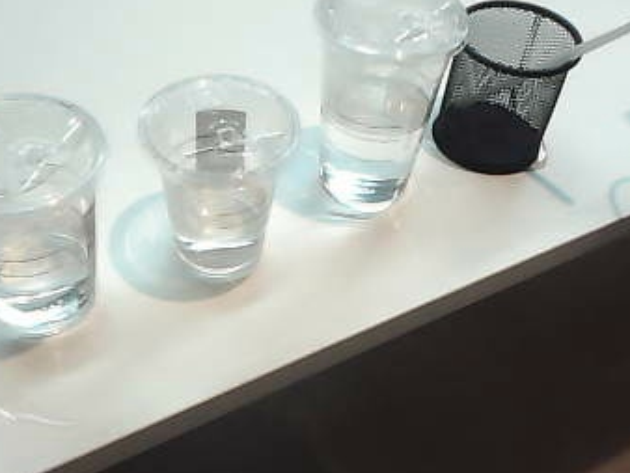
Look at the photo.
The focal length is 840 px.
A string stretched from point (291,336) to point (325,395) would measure 84.4 cm.
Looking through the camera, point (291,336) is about 52.7 cm away.
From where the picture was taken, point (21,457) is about 45.8 cm away.
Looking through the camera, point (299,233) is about 58.5 cm away.
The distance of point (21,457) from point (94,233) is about 12.7 cm.
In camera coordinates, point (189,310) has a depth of 53.3 cm.
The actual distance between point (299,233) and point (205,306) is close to 8.9 cm.
